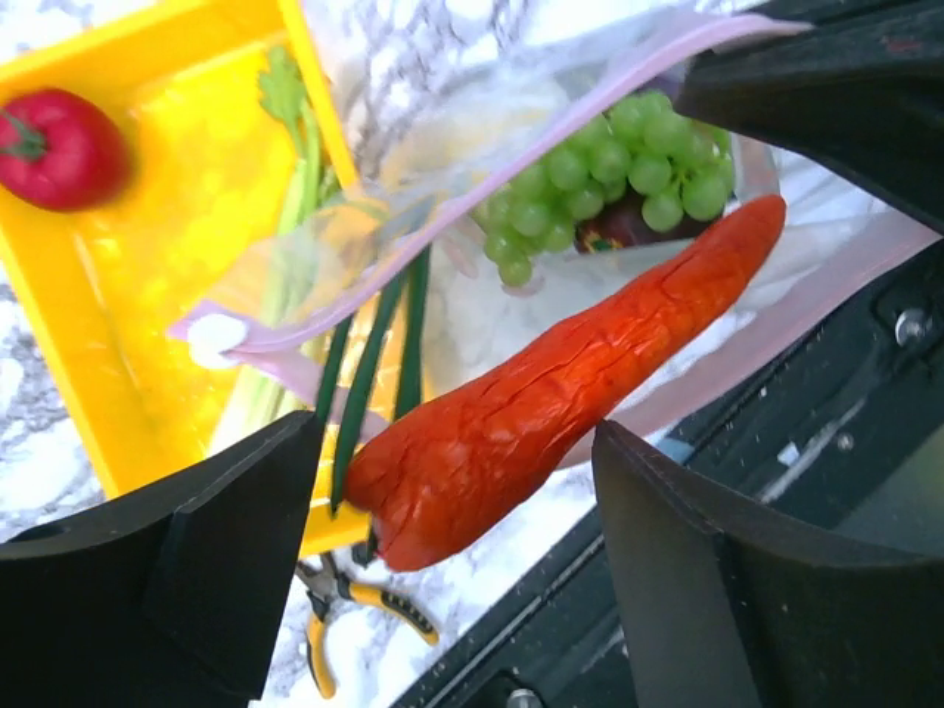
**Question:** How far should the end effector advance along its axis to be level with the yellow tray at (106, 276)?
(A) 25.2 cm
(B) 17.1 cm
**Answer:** A

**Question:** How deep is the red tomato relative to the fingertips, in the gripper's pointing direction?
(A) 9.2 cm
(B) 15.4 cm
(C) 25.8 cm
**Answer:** C

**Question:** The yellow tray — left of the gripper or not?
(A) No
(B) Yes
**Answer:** B

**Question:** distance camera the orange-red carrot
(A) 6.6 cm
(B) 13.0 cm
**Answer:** B

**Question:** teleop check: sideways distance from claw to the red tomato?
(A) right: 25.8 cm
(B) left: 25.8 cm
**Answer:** B

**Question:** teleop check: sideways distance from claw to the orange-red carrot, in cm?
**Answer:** Right: 0.4 cm

